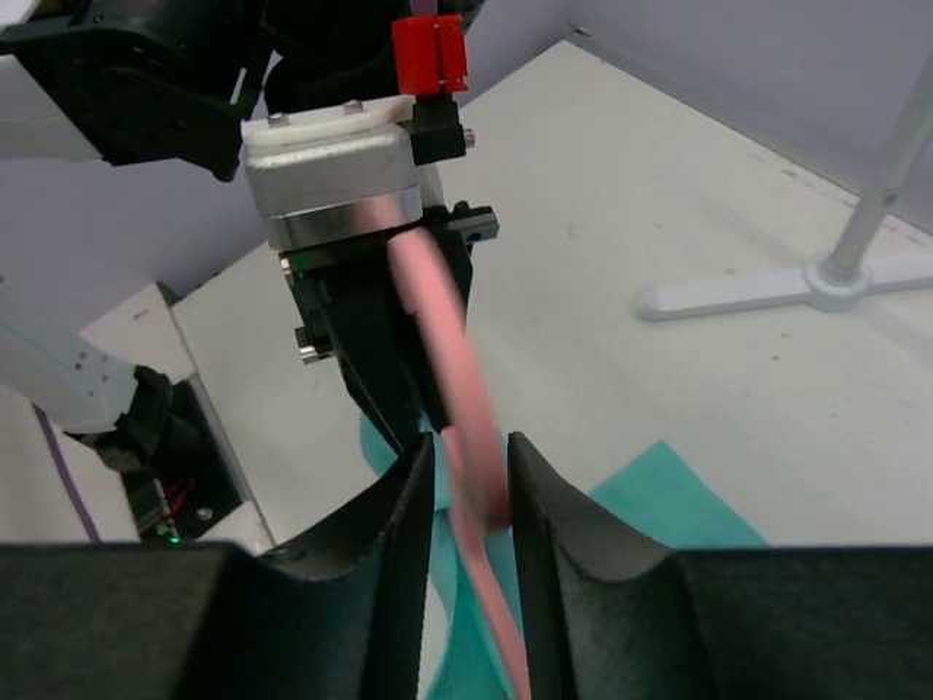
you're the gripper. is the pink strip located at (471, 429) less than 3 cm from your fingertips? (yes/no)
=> Yes.
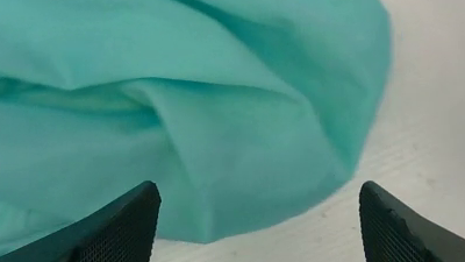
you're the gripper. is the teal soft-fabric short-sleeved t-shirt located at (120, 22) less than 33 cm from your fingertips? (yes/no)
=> Yes.
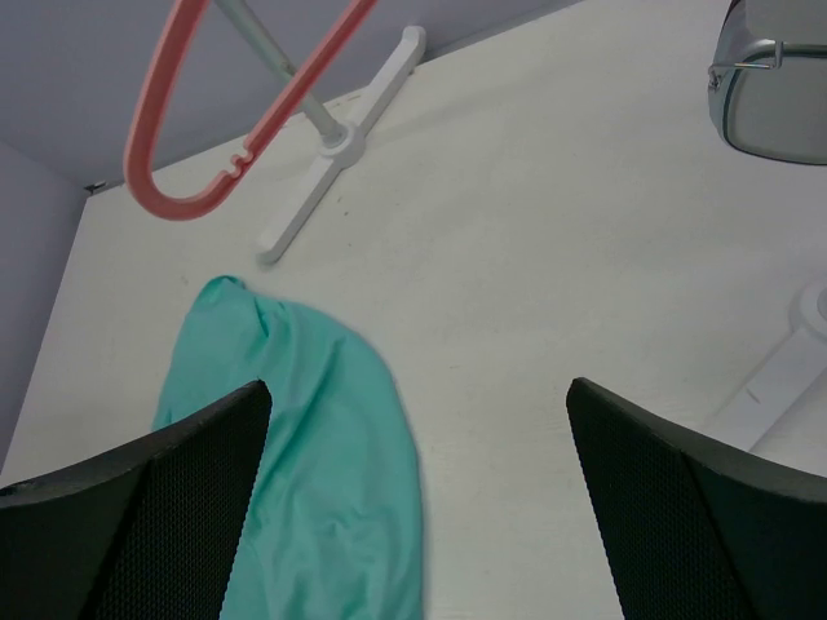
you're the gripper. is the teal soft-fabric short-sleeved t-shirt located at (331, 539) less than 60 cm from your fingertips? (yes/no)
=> Yes.
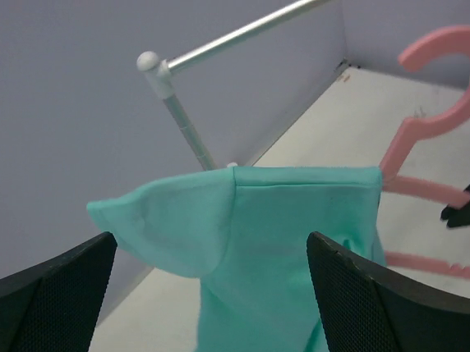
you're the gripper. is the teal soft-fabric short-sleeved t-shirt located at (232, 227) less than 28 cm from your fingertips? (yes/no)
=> Yes.
